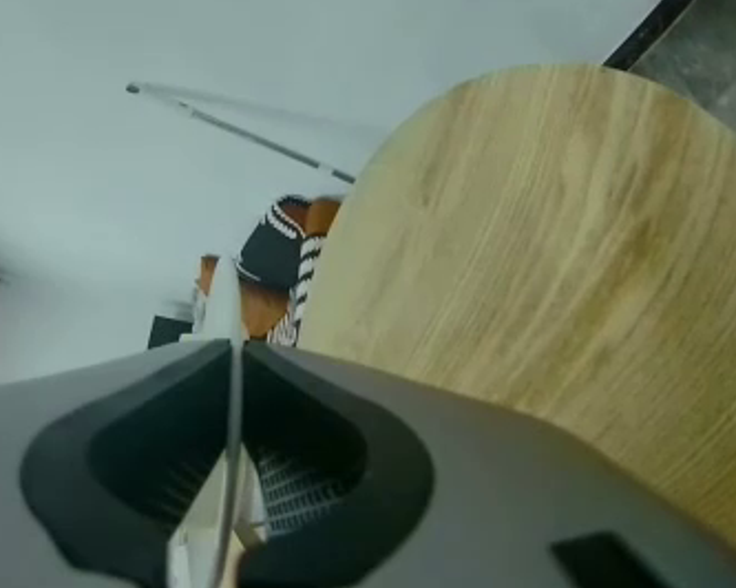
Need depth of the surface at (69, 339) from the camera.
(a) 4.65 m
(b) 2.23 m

b

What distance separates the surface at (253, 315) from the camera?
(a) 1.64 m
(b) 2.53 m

a

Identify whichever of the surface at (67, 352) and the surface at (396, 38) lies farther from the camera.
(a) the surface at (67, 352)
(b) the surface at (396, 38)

a

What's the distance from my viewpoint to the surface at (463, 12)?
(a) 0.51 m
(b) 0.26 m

a

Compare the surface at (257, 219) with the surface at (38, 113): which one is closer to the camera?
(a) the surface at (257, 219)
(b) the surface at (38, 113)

b

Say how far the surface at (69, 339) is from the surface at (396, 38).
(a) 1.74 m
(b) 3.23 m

b

